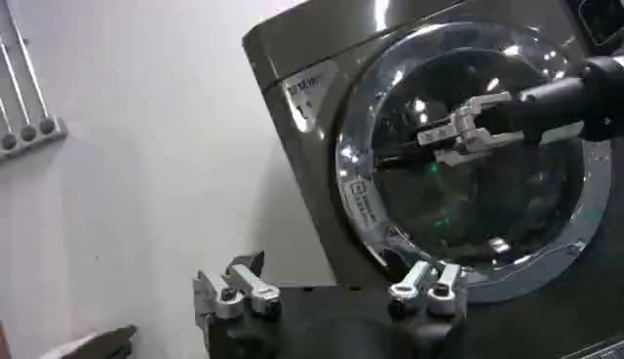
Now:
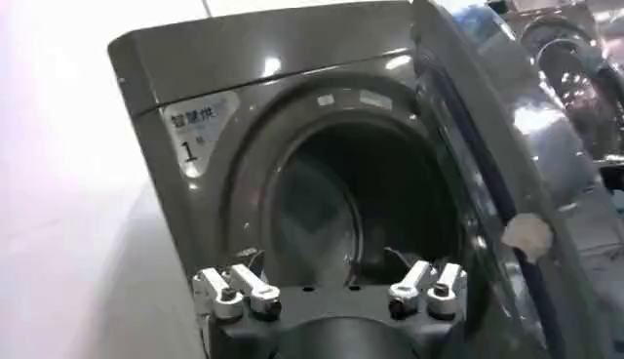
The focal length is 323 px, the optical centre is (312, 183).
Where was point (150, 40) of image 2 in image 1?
[268, 29]
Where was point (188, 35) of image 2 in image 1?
[294, 18]
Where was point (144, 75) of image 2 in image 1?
[267, 58]
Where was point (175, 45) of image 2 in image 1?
[285, 29]
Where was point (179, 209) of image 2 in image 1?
[299, 157]
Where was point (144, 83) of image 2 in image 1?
[267, 64]
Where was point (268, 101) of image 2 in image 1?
[361, 63]
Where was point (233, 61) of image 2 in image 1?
[330, 33]
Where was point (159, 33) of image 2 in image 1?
[273, 22]
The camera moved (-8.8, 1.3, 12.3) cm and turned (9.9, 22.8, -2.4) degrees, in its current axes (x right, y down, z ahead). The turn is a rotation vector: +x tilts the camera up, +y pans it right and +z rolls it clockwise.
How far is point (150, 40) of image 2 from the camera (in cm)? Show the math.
Match in image 1: (268, 29)
Lens distortion: small
With the camera's turn undone = (268, 29) rotated by (-9.9, -22.8, 2.4) degrees = (136, 73)
Parallax in y = 73 - 40 = 33 px
Pixels from centre = 73 - 183 = -110 px
Depth = (focal length · move down - pixels from centre · move ahead) / parallax = (323 · 1.3 - (-110) · 12.3) / 33 = (419.9 - (-1353)) / 33 = 1772.9 / 33 = 53.7 cm
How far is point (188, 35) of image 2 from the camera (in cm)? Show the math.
Match in image 1: (294, 18)
Lens distortion: small
With the camera's turn undone = (294, 18) rotated by (-9.9, -22.8, 2.4) degrees = (167, 68)
Parallax in y = 68 - 35 = 33 px
Pixels from centre = 68 - 183 = -115 px
Depth = (focal length · move down - pixels from centre · move ahead) / parallax = (323 · 1.3 - (-115) · 12.3) / 33 = (419.9 - (-1414.5)) / 33 = 1834.4 / 33 = 55.6 cm
